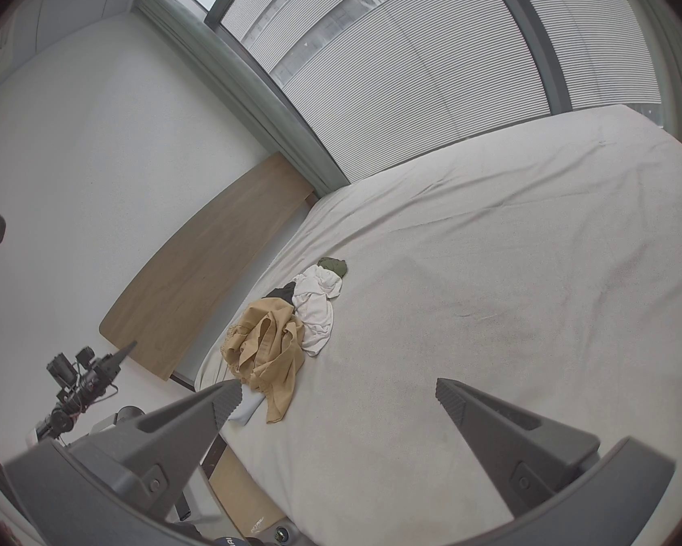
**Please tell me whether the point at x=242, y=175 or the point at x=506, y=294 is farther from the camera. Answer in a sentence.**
The point at x=242, y=175 is farther.

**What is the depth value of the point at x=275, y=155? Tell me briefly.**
132.6 cm, roughly.

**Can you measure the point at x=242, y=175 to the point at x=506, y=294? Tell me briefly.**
137.8 cm

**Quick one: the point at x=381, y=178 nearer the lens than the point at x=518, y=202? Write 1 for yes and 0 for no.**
0

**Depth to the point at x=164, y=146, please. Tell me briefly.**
84.2 cm.

